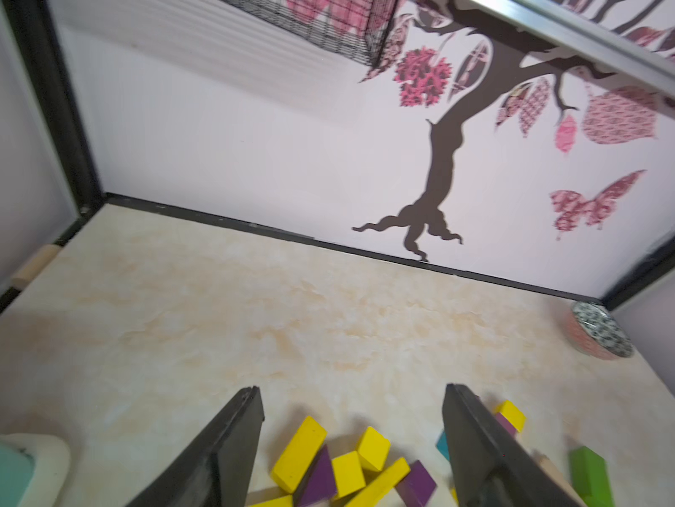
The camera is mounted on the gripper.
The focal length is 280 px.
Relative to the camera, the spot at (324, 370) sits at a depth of 39.2 centimetres.
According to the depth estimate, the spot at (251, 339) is 39.2 centimetres from the camera.
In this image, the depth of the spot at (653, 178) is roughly 54.7 centimetres.
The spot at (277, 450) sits 32.1 centimetres from the camera.
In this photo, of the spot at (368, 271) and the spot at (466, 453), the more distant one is the spot at (368, 271).
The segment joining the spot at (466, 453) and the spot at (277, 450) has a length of 29.9 centimetres.
